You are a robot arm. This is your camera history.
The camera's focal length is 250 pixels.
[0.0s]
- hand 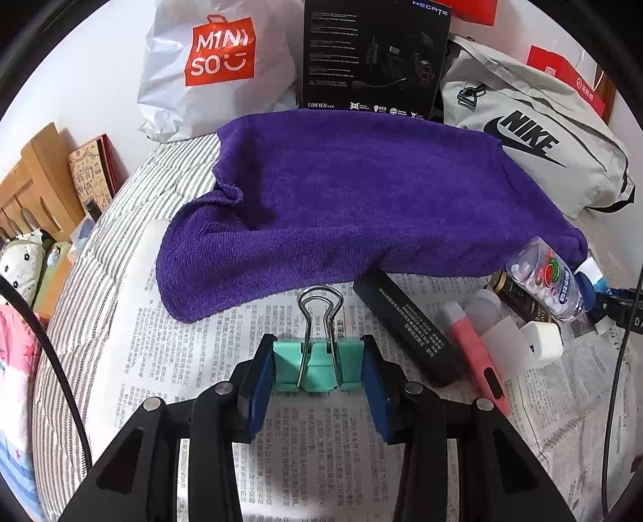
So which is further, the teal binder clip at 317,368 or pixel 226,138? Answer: Pixel 226,138
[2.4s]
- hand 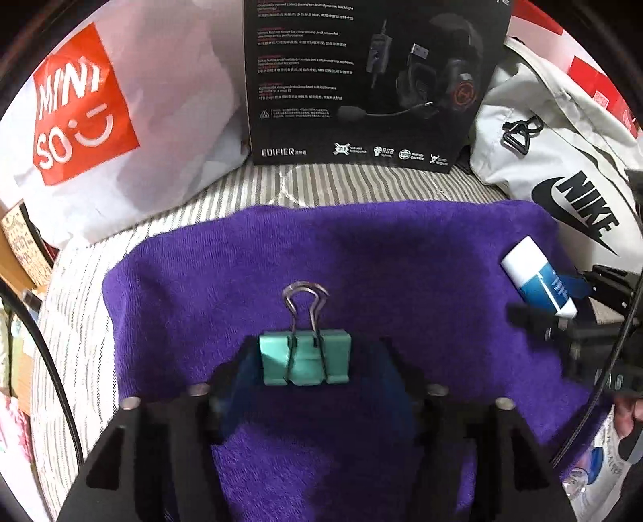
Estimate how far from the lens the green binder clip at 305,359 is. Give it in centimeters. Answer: 10.8 cm
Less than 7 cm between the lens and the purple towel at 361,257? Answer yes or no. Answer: No
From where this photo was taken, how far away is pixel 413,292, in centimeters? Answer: 14.4 cm
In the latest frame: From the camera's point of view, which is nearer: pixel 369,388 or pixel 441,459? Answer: Pixel 441,459
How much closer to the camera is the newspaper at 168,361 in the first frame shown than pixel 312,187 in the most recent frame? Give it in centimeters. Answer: 8.2 cm
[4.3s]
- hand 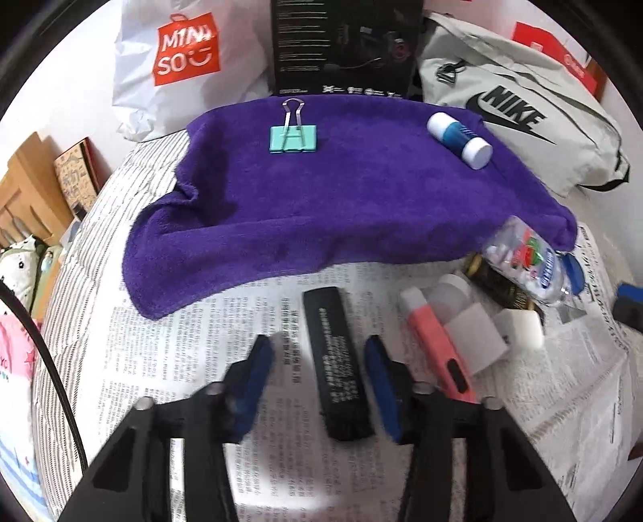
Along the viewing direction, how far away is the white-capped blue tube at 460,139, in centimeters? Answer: 19.7 cm
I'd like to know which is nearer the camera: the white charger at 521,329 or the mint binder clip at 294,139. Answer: The white charger
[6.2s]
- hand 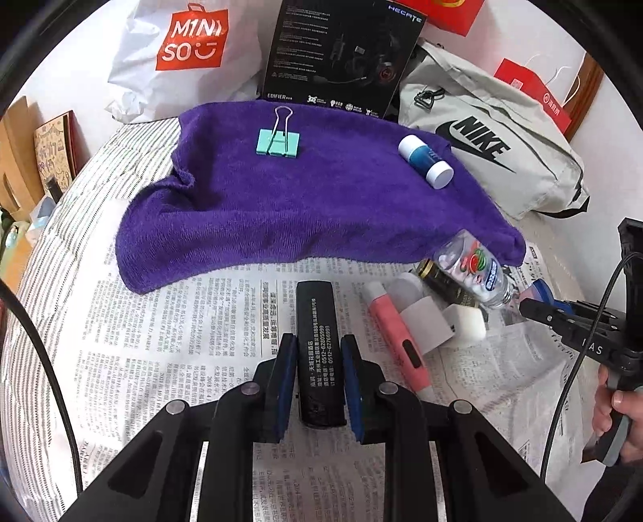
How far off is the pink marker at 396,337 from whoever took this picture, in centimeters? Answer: 14.0 cm
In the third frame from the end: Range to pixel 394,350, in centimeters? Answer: 9.9 cm
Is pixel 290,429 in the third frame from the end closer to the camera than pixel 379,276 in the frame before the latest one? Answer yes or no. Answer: Yes
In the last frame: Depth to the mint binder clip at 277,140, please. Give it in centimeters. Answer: 21.9 cm
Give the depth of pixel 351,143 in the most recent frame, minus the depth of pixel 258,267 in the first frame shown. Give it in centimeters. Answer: 15.2 cm
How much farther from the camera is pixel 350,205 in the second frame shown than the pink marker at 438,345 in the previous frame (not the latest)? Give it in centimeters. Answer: 2.5 cm
